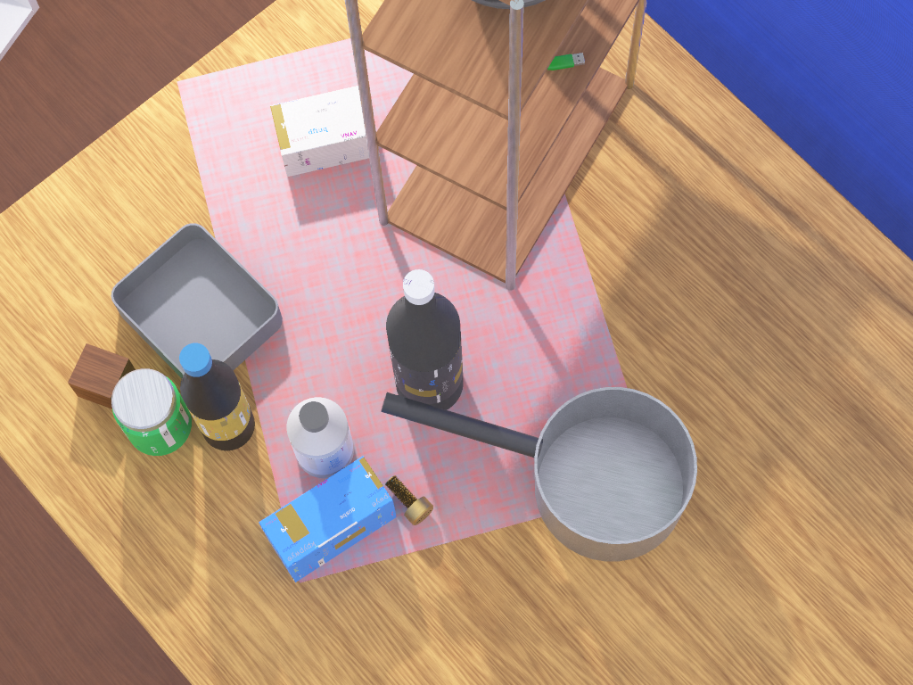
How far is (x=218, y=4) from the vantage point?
318.8cm

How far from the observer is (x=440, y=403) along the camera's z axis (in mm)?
1907

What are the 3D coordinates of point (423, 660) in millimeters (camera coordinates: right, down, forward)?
(-35, 338, 1848)

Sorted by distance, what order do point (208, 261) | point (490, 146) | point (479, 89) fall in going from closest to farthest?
point (479, 89), point (490, 146), point (208, 261)

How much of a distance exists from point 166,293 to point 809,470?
74.9cm

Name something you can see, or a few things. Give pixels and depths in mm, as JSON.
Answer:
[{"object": "bolt", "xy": [410, 501], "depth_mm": 1884}, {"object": "block", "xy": [98, 375], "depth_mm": 1911}]

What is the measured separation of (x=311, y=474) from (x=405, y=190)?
1.161 ft

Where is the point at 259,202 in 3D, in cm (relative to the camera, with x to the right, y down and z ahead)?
(-22.9, -16.3, 203.0)

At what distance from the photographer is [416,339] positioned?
1741mm

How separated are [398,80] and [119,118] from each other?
3.833ft

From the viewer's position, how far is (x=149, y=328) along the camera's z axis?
1977 mm

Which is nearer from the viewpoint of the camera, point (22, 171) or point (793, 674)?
point (793, 674)

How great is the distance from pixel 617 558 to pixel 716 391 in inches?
8.91

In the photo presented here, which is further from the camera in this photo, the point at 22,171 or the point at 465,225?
the point at 22,171

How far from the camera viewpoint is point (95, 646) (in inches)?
110.14

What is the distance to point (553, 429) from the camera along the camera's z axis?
187.3cm

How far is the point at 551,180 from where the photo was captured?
6.635 ft

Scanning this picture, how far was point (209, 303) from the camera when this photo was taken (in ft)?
6.514
